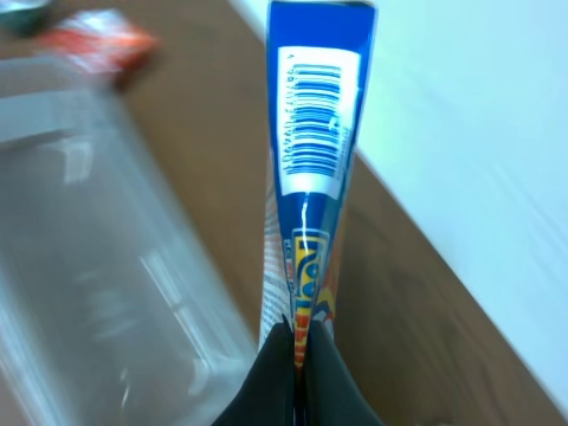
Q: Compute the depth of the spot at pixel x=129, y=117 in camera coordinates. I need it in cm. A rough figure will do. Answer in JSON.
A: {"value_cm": 44}
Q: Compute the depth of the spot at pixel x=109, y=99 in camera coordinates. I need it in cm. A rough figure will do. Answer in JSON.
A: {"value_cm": 44}
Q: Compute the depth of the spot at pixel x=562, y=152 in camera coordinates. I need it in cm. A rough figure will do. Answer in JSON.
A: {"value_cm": 37}
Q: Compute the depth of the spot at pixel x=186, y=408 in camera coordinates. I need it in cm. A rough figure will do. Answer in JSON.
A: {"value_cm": 34}
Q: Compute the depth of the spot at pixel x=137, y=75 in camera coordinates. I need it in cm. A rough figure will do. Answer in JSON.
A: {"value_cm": 46}
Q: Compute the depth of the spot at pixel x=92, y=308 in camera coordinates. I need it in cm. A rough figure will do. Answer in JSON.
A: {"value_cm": 34}
